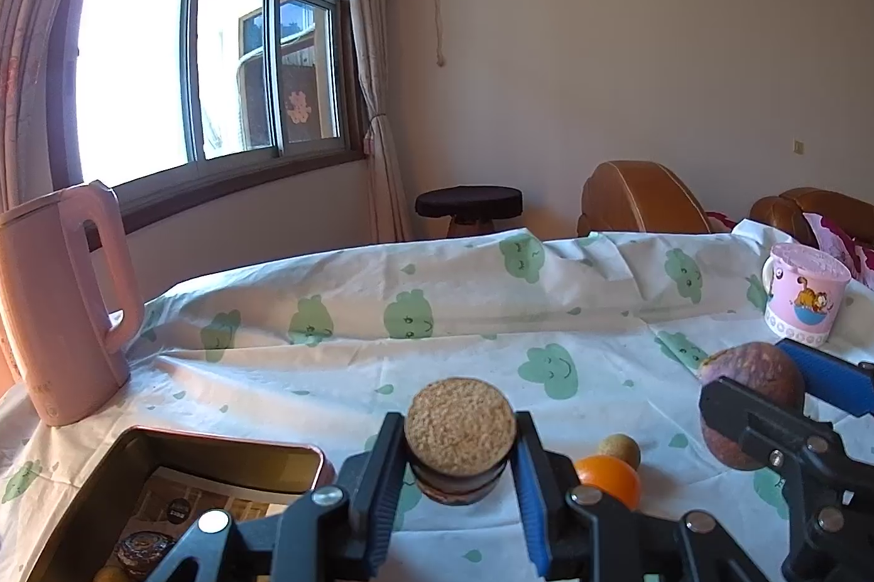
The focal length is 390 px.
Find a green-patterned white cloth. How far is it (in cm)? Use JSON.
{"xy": [469, 324], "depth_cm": 33.9}
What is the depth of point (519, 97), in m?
2.06
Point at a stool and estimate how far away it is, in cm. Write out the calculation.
Location: (469, 208)
Edges: (418, 215), (522, 205)
Span in the image = √((522 − 418)² + (215 − 205)²) = 104 px
Actual span ≈ 56.3 cm
Distance = focal length × actual span ÷ span in the image = 390 × 56.3 ÷ 104 = 211.1 cm
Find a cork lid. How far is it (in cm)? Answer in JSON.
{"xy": [459, 435], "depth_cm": 10.3}
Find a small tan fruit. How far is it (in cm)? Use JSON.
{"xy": [621, 449], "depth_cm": 18.1}
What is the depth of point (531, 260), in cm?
36.6
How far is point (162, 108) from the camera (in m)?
0.89
